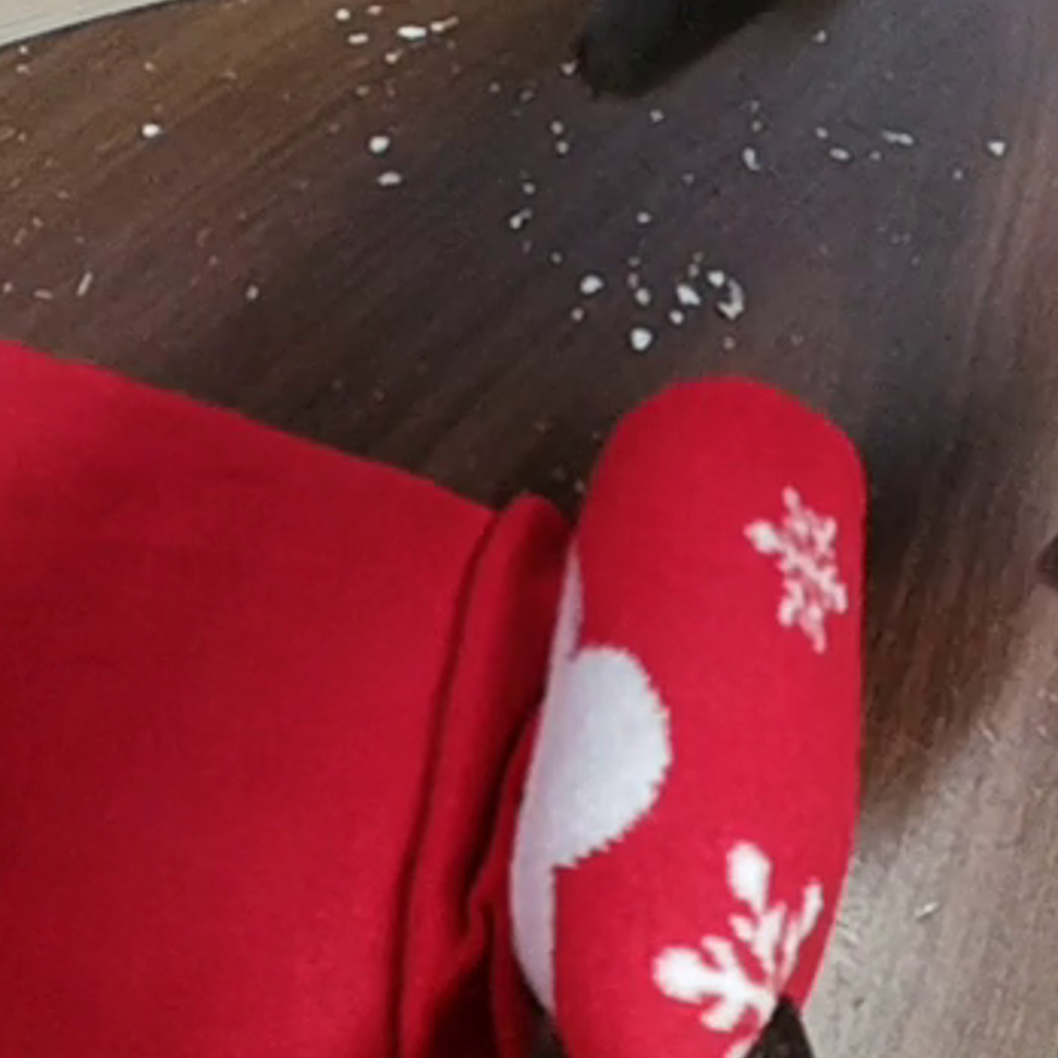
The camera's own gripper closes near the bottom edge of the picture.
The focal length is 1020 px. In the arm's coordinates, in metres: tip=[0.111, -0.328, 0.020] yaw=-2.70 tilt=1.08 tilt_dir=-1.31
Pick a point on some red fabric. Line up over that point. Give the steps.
Red fabric: pixel (98, 731)
Where the gripper would land: (667, 1038)
Gap right in the image ≈ -0.063 m
Gap up in the image ≈ 0.026 m
Image right, in the arm's axes = (cos(yaw), sin(yaw)) = (cos(-2.70), sin(-2.70)) = (-0.904, -0.427)
Image up, in the arm's axes = (-sin(yaw), cos(yaw)) = (0.427, -0.904)
Move = gap right · image right + gap up · image up = -0.063 · (-0.904, -0.427) + 0.026 · (0.427, -0.904) = (0.068, 0.003) m
New position = tip + move = (0.111, -0.328) + (0.068, 0.003) = (0.179, -0.325) m
Distance to move = √(0.068² + 0.003²) = 0.068 m
Already lined up (within 0.02 m)? 0.068 ≥ 0.02, so no
